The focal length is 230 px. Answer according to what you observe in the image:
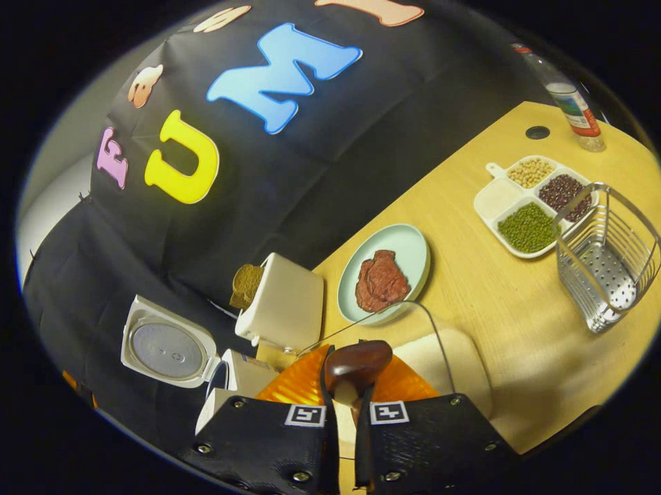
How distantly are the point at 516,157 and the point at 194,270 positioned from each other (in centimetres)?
102.0

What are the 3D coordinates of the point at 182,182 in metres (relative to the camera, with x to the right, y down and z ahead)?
(-0.466, -0.231, 0.554)

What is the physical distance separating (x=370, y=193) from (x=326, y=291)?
11.78 inches

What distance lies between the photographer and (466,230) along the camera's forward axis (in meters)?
0.29

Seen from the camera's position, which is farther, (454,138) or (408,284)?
(454,138)

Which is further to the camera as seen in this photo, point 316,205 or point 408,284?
point 316,205

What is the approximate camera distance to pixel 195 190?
570 millimetres

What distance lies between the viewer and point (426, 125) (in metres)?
0.39

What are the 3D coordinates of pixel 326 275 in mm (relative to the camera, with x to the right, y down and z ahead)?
(-12, 84, 588)

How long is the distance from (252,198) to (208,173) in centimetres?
16.1

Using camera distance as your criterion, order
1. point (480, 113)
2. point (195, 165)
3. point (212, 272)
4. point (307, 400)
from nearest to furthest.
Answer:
point (307, 400) < point (480, 113) < point (195, 165) < point (212, 272)

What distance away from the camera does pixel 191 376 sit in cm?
37.1

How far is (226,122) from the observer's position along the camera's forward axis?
0.44 metres

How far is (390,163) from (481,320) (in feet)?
1.39

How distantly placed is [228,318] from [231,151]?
2.468ft

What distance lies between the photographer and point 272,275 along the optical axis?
43.4 cm

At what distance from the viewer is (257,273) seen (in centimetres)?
42.2

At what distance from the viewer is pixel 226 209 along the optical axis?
24.28 inches

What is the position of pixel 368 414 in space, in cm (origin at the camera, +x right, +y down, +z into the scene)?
(1.3, 7.1, 5.9)

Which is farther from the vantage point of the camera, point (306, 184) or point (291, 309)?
point (306, 184)

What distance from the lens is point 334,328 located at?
42.5 centimetres

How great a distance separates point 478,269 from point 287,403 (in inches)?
10.69

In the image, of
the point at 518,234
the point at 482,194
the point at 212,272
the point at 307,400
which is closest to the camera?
the point at 307,400
